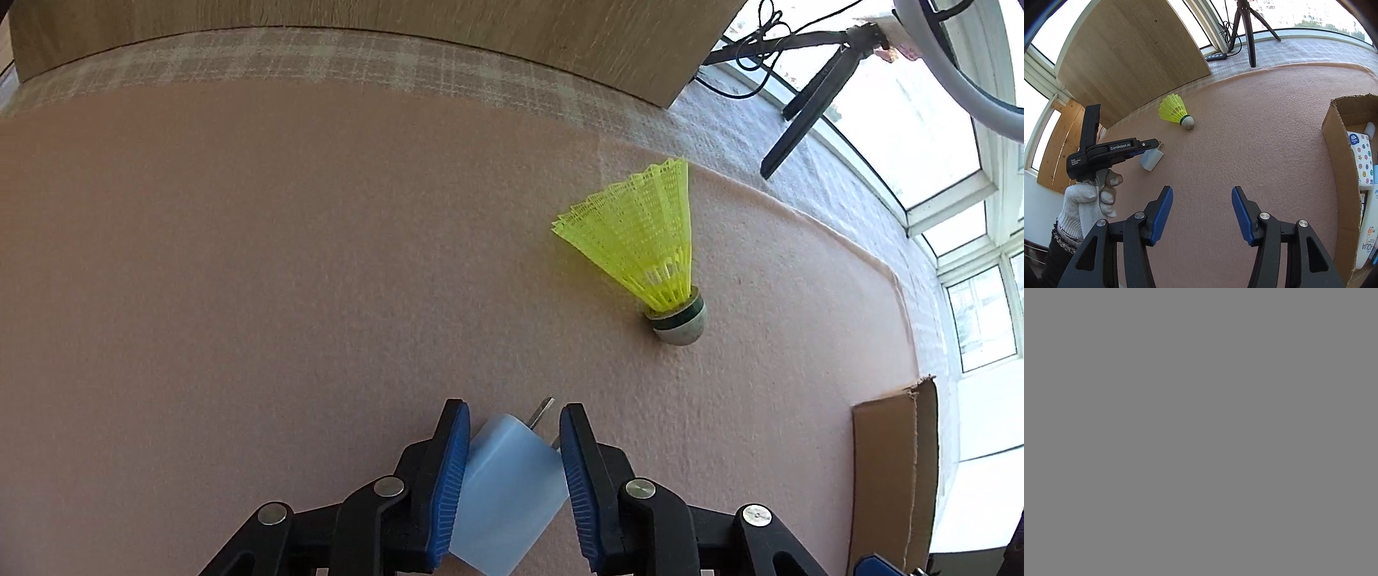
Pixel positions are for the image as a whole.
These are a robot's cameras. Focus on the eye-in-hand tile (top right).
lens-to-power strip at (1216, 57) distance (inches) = 13
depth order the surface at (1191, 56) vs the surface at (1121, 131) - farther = surface at (1121, 131)
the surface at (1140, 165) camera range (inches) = 12
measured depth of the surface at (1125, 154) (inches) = 8
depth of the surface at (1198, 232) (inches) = 7
